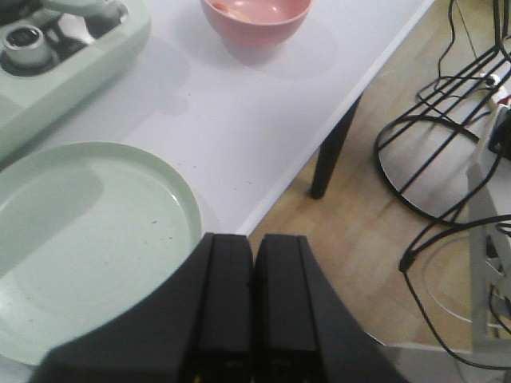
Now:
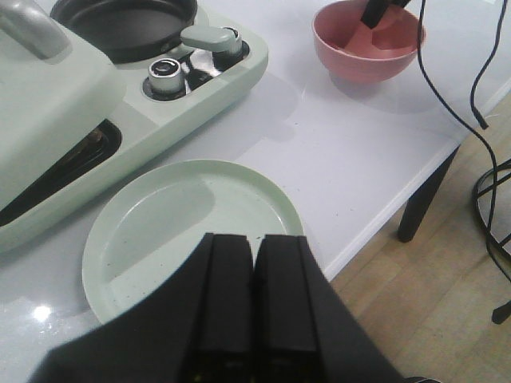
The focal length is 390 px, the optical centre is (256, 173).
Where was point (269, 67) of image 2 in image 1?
[154, 31]
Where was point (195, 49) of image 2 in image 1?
[61, 14]
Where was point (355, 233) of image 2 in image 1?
[256, 205]
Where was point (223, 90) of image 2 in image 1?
[100, 61]
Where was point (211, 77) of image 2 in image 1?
[84, 46]
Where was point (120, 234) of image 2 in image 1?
out of view
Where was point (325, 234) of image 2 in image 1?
[225, 209]
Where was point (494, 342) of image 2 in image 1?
[399, 280]
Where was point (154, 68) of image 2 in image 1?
[10, 38]
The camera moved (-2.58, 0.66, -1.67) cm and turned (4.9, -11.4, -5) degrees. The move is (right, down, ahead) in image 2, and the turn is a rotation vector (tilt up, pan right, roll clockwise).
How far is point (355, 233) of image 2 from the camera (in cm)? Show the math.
In image 1: (256, 205)
Lens distortion: small
Without the rotation = (256, 205) rotated by (-4.9, 11.4, 5) degrees = (331, 243)
Disparity in x = 331 - 355 = -24 px
Pixels from centre = 331 - 256 = 75 px
Depth = (focal length * move right - pixels from centre * move ahead) / disparity = (390 * (-2.58) - 75 * (-1.67)) / (-24) = (-1006.2 - (-125.25)) / (-24) = -880.95 / (-24) = 36.7 cm
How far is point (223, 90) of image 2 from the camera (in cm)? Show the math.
In image 1: (100, 61)
Lens distortion: small
Without the rotation = (100, 61) rotated by (-4.9, 11.4, 5) degrees = (195, 92)
Disparity in x = 195 - 223 = -28 px
Pixels from centre = 195 - 256 = -61 px
Depth = (focal length * move right - pixels from centre * move ahead) / disparity = (390 * (-2.58) - (-61) * (-1.67)) / (-28) = (-1006.2 - 101.87) / (-28) = -1108.07 / (-28) = 39.6 cm
